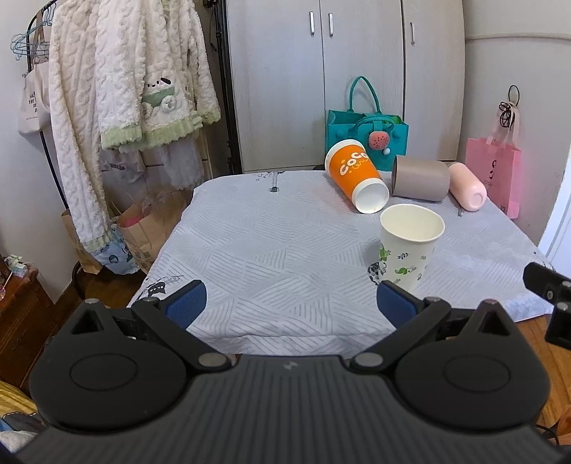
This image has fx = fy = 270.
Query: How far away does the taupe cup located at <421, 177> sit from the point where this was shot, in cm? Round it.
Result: 42
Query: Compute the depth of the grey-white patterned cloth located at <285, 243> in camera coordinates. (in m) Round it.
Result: 0.36
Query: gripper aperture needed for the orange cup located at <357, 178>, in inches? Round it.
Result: 3
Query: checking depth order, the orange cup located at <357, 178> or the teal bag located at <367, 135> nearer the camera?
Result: orange cup
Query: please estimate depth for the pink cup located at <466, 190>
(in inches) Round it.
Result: 16
